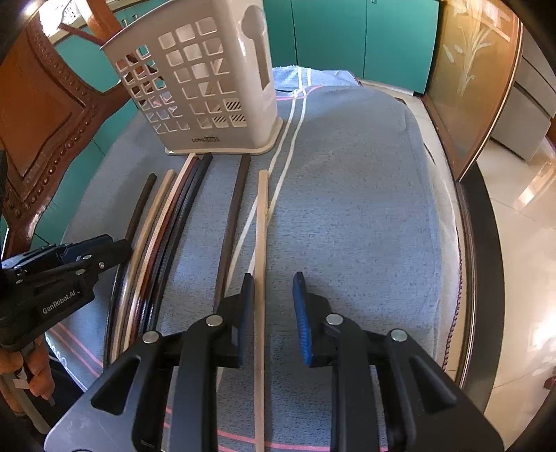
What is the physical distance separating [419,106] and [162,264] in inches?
58.35

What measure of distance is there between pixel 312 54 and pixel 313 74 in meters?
1.16

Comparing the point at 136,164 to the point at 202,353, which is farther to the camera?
the point at 136,164

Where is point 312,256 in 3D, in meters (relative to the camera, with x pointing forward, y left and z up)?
(0.131, -0.023, -0.019)

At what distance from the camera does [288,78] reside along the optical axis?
259mm

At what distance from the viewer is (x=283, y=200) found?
155mm

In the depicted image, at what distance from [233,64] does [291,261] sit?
5.58 inches

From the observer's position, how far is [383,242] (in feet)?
0.41

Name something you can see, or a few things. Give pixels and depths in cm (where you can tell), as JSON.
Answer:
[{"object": "glass-fronted wooden door", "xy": [469, 86]}, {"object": "white perforated utensil holder", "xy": [202, 86], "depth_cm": 13.8}]

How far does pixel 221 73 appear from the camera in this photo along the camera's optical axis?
0.411 feet

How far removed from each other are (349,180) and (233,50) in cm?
12.8

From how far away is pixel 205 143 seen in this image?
0.19 metres

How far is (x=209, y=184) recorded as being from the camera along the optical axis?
17.6 cm

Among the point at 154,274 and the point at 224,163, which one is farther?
the point at 224,163

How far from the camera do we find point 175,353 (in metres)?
0.06

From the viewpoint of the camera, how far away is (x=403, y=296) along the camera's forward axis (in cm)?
10.6

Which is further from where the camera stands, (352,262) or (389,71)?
(389,71)

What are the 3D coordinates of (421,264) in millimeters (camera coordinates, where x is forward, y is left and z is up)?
(112, -93, -25)
